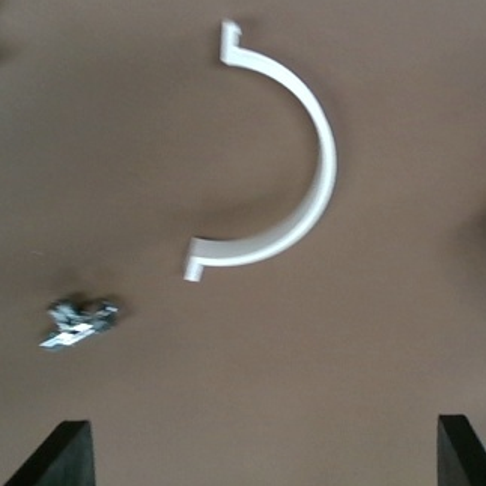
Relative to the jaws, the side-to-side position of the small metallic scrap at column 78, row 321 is seven inches left.
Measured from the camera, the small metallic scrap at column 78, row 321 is eighteen inches away.
